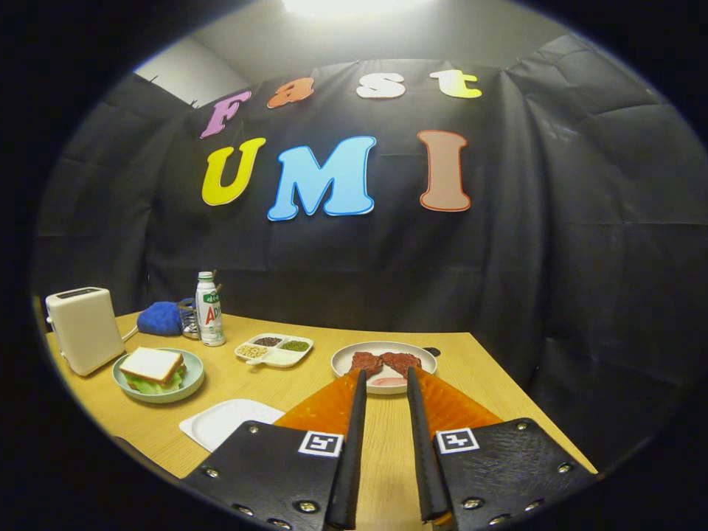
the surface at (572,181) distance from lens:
42.1 centimeters
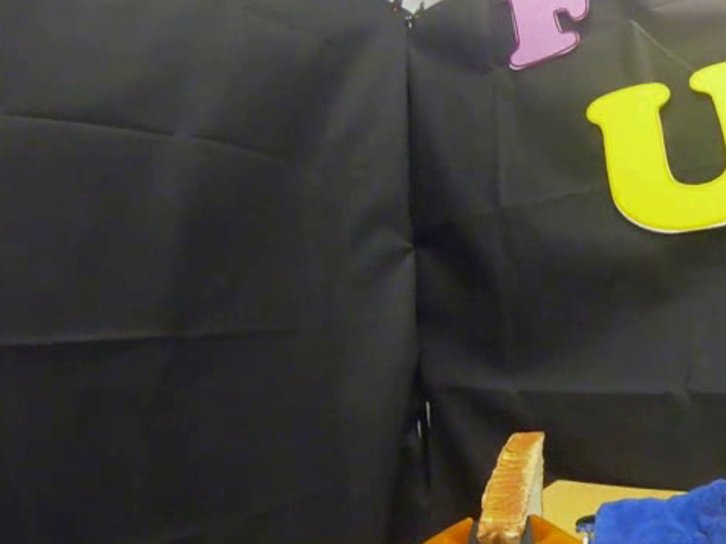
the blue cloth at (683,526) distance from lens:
36.2 centimeters
